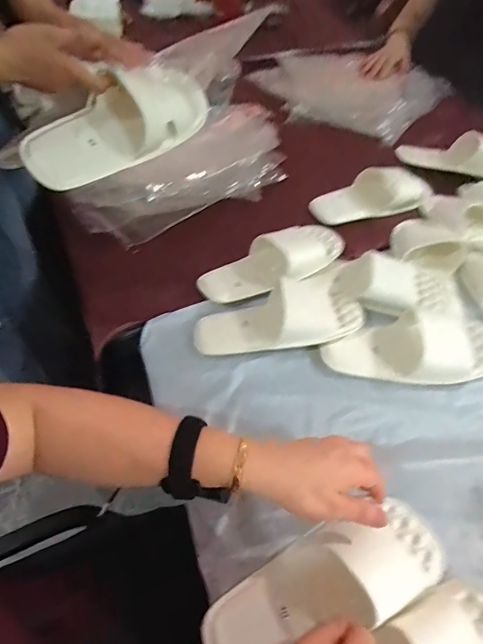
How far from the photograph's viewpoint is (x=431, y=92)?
101.4cm

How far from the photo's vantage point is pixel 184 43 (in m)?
0.613

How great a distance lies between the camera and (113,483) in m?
0.373

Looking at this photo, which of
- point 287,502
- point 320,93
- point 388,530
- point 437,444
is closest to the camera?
point 287,502

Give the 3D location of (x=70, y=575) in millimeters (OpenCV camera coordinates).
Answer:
(-196, 291, 481)

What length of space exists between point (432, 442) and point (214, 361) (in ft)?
0.936

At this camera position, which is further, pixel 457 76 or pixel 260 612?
pixel 457 76

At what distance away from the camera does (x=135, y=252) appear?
710mm

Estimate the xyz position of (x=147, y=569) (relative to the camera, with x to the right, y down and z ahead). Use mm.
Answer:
(-112, 294, 497)

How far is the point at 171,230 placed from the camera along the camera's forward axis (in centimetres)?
72.4

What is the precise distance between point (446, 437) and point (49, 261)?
2.069 feet

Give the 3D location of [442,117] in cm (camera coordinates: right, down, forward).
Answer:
(45.5, -46.1, 94.5)

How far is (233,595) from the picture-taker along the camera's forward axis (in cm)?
40.1

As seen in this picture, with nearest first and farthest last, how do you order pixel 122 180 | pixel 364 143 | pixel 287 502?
pixel 287 502, pixel 122 180, pixel 364 143

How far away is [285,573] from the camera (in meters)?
0.403

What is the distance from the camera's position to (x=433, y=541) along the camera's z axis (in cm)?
42.8

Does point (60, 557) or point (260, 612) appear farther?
point (60, 557)

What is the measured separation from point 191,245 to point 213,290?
144mm

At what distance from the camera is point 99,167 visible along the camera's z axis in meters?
0.541

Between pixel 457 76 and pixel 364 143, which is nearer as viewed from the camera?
pixel 364 143

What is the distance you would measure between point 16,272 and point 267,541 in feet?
1.765

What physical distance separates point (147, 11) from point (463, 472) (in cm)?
142.8

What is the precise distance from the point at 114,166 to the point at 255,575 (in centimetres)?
51.1
